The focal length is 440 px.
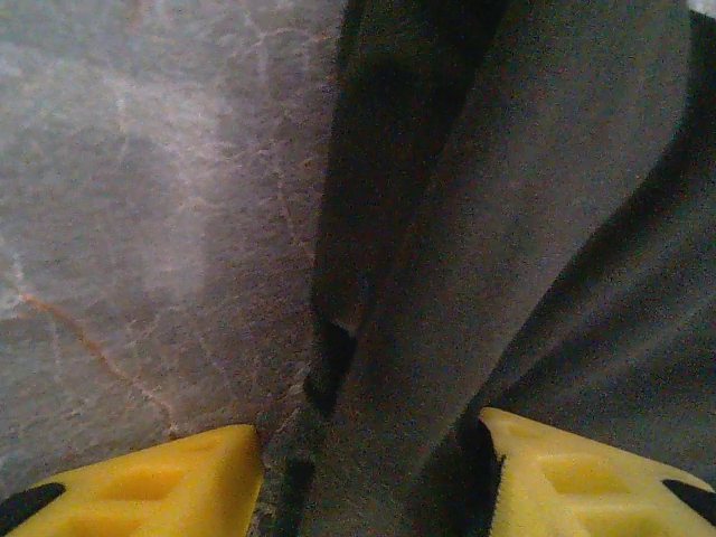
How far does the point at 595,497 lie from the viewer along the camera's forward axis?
0.059 m

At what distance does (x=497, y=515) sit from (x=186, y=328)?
0.064 m

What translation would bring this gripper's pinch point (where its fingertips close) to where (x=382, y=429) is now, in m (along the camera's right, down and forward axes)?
(0.004, -0.006, -0.016)

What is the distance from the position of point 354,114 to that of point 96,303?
6.0 cm

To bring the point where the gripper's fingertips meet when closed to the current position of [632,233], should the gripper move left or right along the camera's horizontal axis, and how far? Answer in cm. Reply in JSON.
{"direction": "right", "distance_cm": 7.3}

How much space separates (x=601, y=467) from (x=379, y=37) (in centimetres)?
8.7

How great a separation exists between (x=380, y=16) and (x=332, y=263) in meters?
0.051

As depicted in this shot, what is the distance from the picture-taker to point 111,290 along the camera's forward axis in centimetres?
7.6

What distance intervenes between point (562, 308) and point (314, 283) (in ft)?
0.209

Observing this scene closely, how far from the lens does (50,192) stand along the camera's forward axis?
0.228 ft

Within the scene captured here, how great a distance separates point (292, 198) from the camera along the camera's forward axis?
91 millimetres

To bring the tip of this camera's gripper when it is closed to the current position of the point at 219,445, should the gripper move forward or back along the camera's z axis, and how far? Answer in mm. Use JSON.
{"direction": "back", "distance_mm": 17}

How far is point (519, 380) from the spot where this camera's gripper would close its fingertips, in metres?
0.047

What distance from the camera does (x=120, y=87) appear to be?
7.2cm

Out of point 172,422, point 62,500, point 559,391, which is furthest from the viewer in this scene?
point 559,391

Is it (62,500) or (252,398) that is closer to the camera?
(62,500)

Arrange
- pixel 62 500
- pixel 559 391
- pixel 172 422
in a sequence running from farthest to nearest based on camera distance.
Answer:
pixel 559 391
pixel 172 422
pixel 62 500

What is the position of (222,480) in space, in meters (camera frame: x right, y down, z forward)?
(-0.021, 0.035, 0.072)

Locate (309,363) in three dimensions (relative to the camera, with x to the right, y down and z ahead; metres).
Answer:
(-0.010, 0.021, 0.099)

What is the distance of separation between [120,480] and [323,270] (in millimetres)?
52

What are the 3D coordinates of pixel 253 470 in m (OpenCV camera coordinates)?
(-0.020, 0.041, 0.090)

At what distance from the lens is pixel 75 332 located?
7.4 centimetres

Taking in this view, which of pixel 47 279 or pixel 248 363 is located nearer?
pixel 47 279

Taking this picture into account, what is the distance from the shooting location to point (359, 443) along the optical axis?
0.259ft

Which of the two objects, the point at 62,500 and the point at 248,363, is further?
the point at 248,363

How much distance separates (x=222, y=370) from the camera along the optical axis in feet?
0.291

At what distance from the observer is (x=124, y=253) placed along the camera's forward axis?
76mm
